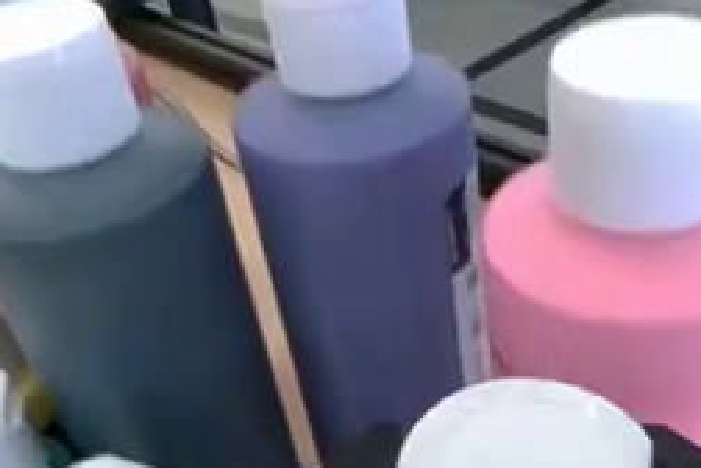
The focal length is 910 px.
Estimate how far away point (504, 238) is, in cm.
14.2
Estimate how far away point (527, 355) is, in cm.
14.3
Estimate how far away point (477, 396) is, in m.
0.096
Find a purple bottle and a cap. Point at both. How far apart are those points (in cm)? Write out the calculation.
Purple bottle: pixel (354, 140), depth ~ 17.1 cm
Cap: pixel (646, 96), depth ~ 12.0 cm
Difference in the image plane ~ 4.4 cm
Depth difference = 17.1 - 12.0 = 5.1 cm
Distance = sqrt(difference in the image plane**2 + depth difference**2) = sqrt(4.4**2 + 5.1**2) = 6.7 cm
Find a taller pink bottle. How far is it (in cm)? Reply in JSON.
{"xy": [641, 232], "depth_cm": 13.1}
